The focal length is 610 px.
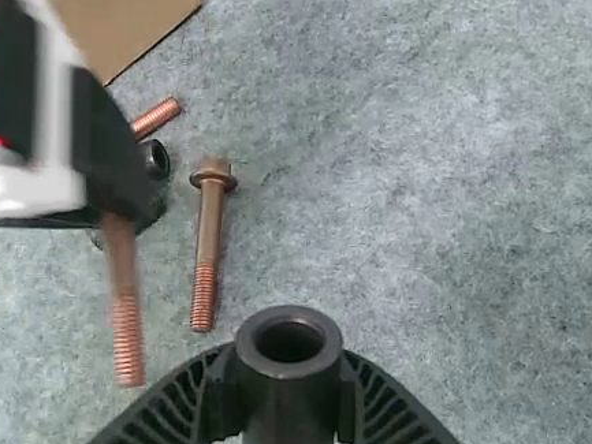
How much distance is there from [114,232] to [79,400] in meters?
0.121

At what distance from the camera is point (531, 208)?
231 mm

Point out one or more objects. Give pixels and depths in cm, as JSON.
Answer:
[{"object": "held sleeve", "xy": [286, 441], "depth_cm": 10.9}]

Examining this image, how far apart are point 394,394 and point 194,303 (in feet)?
0.522

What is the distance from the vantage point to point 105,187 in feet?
0.487

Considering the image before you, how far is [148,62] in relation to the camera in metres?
0.334

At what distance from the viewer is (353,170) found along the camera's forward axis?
0.866 ft

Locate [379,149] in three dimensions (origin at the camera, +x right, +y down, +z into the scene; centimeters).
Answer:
(3.6, -3.1, 26.4)

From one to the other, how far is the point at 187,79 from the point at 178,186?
0.200 ft

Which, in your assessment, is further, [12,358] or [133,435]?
[12,358]

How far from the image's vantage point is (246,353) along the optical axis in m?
0.105

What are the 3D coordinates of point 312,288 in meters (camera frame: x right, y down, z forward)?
(0.007, 0.027, 0.247)

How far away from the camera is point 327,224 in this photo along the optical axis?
25.7 cm

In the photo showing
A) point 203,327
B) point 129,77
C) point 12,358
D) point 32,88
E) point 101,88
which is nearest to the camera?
point 32,88

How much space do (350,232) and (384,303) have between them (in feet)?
0.113

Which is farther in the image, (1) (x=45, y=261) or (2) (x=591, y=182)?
(1) (x=45, y=261)

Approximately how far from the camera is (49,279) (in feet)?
0.964

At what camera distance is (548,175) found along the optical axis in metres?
0.234
